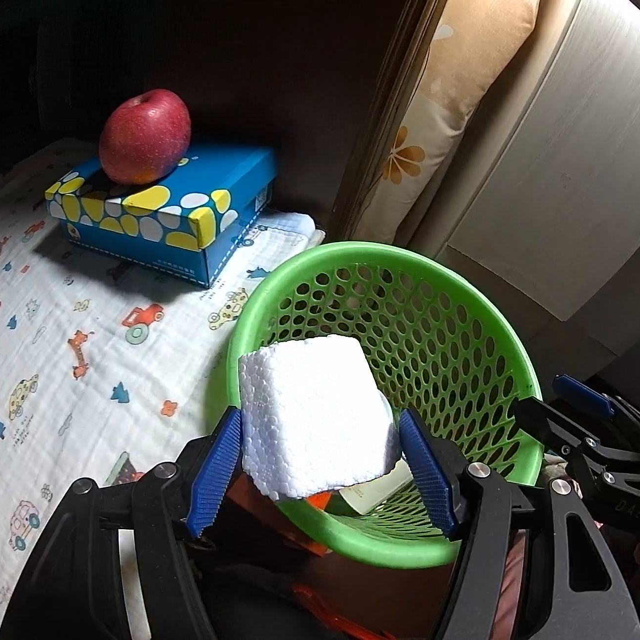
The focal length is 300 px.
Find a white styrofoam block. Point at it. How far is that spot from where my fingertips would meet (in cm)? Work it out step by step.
Where the fingertips would meet: pixel (319, 414), depth ≈ 13.1 cm
White styrofoam block: pixel (319, 430), depth ≈ 10.4 cm
Forward = object depth - fingertip depth = 10.4 - 13.1 = -2.7 cm
Right of the fingertips ≈ 0.0 cm
Down from the fingertips ≈ -0.1 cm
Total distance = √(forward² + right² + down²) = √((-2.7)² + 0.0² + (-0.1)²) = 2.7 cm
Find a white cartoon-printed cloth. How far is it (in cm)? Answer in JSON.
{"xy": [70, 363], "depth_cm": 19.6}
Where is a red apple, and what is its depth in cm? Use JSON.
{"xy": [144, 141], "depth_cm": 16.8}
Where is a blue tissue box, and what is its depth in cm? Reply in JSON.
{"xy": [182, 225], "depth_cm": 19.7}
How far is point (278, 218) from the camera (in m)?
0.331
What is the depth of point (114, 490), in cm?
6.4
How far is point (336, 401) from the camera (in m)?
0.110
